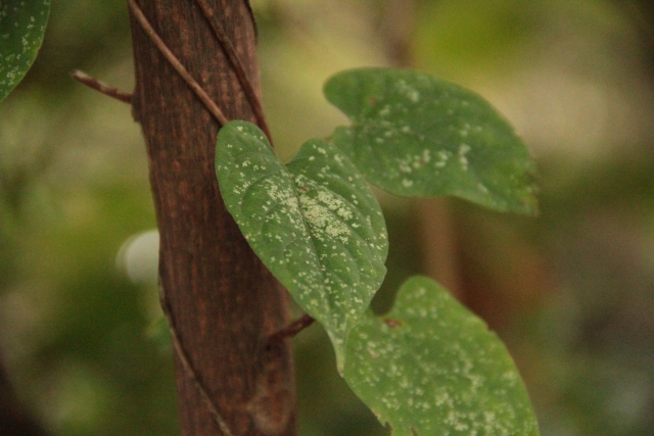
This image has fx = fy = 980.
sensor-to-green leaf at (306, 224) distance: 220 millimetres
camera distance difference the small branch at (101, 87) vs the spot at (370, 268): 37 millimetres
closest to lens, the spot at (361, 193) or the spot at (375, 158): the spot at (361, 193)
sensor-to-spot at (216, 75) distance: 245 millimetres
